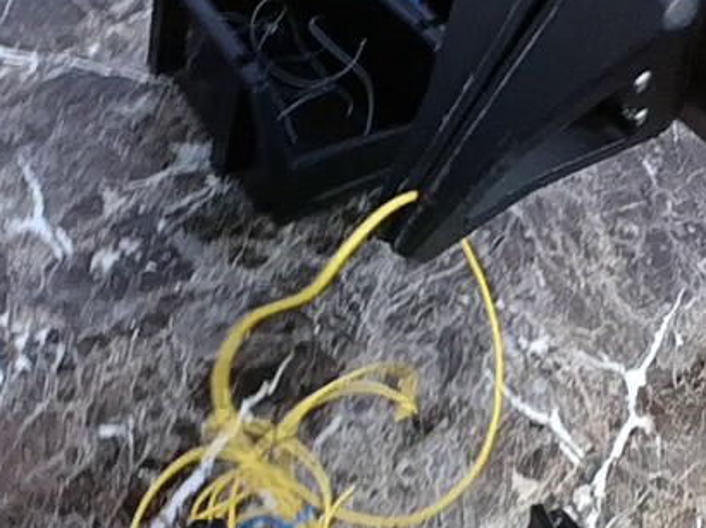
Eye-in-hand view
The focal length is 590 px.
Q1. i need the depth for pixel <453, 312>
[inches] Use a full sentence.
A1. Relative to the camera, pixel <453, 312> sits at a depth of 11.9 inches.

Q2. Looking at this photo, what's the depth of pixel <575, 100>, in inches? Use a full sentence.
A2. Pixel <575, 100> appears at a camera distance of 3.8 inches.

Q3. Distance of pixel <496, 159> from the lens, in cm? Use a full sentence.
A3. In camera coordinates, pixel <496, 159> has a depth of 10.5 centimetres.

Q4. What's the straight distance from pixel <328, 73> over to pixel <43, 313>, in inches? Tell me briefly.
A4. Straight-line distance, pixel <328, 73> to pixel <43, 313>: 9.1 inches.

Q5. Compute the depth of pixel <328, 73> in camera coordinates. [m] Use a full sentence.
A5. Relative to the camera, pixel <328, 73> sits at a depth of 0.370 metres.

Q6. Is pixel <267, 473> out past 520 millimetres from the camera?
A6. No.

